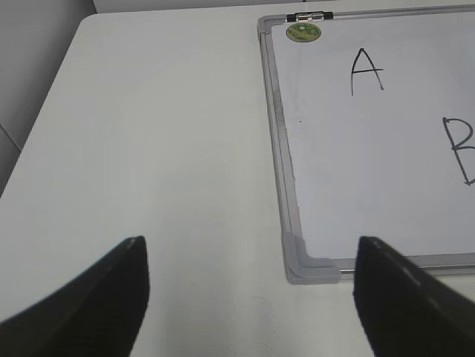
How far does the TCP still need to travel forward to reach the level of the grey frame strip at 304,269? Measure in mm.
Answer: 193 millimetres along the approach axis.
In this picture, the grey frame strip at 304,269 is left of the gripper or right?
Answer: Right.
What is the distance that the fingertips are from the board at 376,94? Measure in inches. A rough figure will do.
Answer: About 17 inches straight-line.
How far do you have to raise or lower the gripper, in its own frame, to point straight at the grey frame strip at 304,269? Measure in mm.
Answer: You'd move 142 millimetres down.
